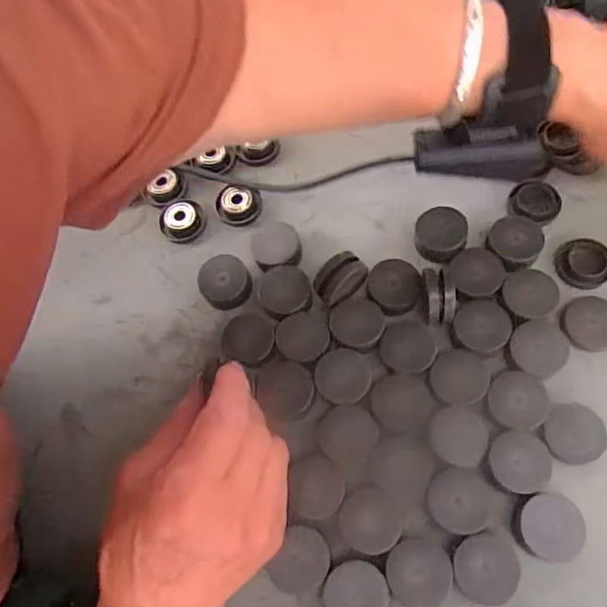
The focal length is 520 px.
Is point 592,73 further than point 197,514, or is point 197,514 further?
point 592,73

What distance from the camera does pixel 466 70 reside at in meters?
0.244

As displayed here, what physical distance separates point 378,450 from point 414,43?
0.198 meters

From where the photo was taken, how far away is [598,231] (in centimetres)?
32.8

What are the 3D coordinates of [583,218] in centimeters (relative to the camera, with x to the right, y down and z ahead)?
(18.1, -5.5, 33.2)

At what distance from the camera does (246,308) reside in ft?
1.097

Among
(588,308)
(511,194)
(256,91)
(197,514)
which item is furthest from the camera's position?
(511,194)

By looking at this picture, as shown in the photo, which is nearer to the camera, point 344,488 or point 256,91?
point 256,91

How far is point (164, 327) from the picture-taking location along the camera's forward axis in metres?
0.347

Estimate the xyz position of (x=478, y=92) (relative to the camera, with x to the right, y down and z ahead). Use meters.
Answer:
(0.085, -0.102, 0.254)

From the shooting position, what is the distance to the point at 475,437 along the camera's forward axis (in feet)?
0.905

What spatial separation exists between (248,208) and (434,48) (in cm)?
17.9

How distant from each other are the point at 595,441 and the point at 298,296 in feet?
0.613

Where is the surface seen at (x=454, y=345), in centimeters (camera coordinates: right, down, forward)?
(8.9, 2.5, 30.2)

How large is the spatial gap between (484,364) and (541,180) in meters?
0.140

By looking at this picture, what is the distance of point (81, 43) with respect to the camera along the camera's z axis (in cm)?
17.6

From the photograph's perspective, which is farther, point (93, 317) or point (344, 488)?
point (93, 317)

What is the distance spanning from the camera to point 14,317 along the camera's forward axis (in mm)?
263

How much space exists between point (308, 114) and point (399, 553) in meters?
0.223

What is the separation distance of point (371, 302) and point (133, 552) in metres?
0.188

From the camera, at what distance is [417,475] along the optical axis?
0.272 metres

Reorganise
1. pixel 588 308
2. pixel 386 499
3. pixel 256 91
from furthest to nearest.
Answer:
pixel 588 308, pixel 386 499, pixel 256 91

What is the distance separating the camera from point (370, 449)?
281 millimetres
